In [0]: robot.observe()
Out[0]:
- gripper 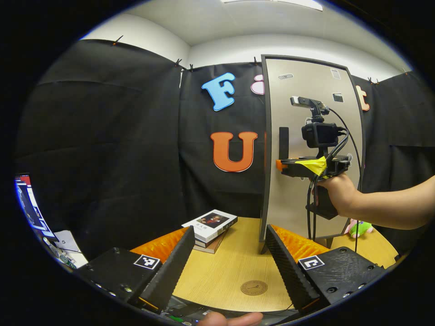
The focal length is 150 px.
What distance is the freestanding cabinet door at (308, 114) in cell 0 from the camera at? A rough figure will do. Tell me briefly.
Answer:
About 369 mm.
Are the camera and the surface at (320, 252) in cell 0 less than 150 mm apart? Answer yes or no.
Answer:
Yes
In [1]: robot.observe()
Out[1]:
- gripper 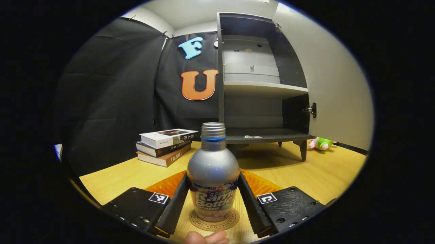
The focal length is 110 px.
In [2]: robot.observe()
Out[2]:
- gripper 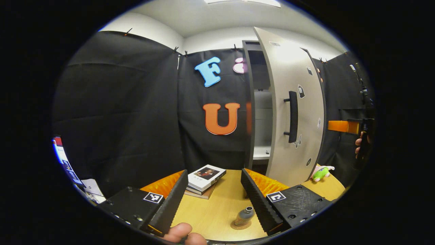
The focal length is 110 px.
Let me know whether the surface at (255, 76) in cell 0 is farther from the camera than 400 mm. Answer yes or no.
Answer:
Yes
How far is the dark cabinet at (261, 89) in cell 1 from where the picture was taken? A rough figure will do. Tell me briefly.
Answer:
Depth: 337 mm.
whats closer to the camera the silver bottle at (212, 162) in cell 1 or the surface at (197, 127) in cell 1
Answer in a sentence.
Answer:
The silver bottle at (212, 162) in cell 1 is closer to the camera.
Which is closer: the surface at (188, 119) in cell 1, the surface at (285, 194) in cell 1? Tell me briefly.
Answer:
Looks like the surface at (285, 194) in cell 1.
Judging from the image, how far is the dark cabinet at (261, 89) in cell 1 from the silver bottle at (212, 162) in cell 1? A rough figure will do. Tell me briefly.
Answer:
Roughly 338 mm in a straight line.
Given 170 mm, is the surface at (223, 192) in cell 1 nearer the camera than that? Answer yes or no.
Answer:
Yes
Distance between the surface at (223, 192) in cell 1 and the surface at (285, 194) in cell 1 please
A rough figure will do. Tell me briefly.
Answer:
Roughly 63 mm.
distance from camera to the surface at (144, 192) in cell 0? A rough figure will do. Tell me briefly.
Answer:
718 mm.
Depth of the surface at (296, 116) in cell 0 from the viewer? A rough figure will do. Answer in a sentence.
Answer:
The depth is 383 mm.
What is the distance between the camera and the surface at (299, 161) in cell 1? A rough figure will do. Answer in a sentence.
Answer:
I'd say 331 mm.
